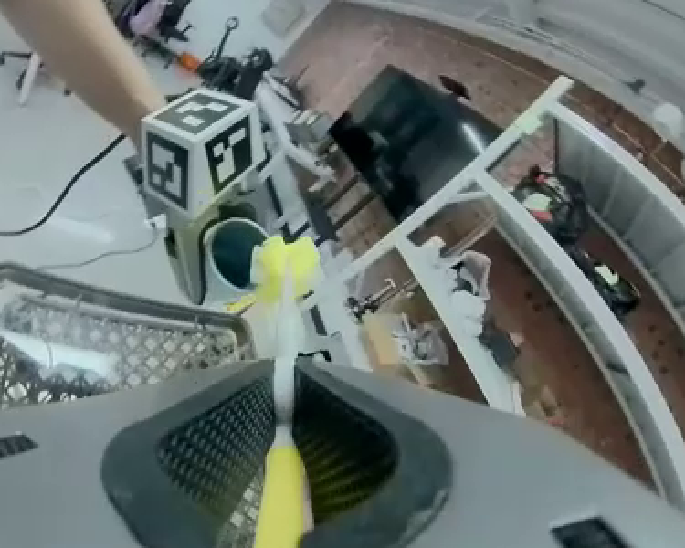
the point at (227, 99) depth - 0.173 m.
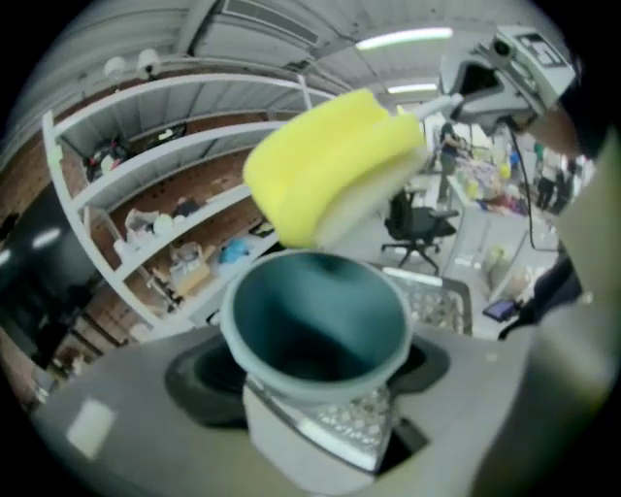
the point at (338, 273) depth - 0.090 m.
